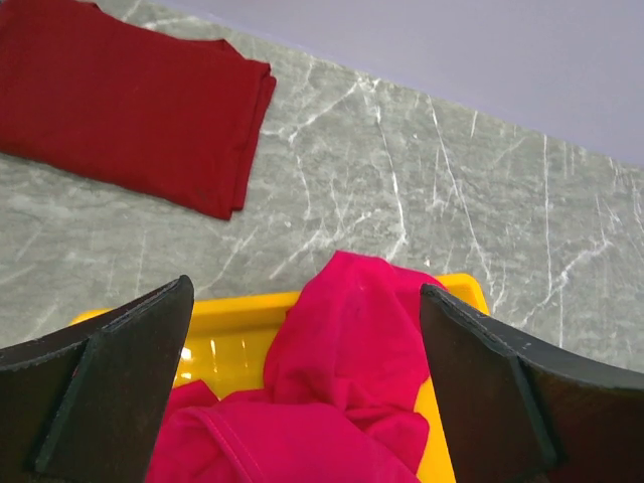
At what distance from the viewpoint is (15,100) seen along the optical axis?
0.358m

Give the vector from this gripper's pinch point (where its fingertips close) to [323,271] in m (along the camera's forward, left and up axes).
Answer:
(0.192, -0.008, -0.006)

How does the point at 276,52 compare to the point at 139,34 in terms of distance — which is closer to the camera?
the point at 139,34

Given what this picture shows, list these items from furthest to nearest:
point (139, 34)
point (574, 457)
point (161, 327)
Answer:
point (139, 34), point (161, 327), point (574, 457)

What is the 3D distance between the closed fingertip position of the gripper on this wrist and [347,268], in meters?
0.201

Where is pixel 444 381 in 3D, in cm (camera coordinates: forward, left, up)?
(11.9, -3.7, -4.2)

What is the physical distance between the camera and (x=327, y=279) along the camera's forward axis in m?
0.334

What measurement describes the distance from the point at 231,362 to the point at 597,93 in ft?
2.181

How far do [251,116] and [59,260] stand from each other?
242 millimetres

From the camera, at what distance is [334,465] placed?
0.262 metres

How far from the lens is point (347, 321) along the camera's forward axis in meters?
0.335

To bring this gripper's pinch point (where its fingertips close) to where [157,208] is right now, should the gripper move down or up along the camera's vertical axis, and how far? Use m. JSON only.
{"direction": "up", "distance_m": 0.052}

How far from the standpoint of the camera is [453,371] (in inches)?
4.35

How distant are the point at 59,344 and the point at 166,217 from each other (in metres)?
0.319

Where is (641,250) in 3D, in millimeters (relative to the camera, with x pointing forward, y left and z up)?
(651, -537, -10)

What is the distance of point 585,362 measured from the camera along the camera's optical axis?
77mm

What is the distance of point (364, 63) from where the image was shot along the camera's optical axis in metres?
0.569

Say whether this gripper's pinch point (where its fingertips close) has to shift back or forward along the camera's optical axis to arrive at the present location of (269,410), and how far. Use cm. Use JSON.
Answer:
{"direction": "forward", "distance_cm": 12.2}

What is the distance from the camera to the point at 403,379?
379 mm

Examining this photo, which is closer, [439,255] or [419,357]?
[419,357]

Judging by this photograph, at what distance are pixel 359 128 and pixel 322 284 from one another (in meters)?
0.278

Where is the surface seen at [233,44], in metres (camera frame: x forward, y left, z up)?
(0.508, 0.113, 0.259)

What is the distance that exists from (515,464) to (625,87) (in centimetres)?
72.8

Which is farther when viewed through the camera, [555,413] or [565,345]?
[565,345]

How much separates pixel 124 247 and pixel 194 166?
10.4 centimetres

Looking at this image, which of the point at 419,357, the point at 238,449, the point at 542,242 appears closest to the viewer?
the point at 238,449

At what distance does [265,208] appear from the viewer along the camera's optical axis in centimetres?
42.9
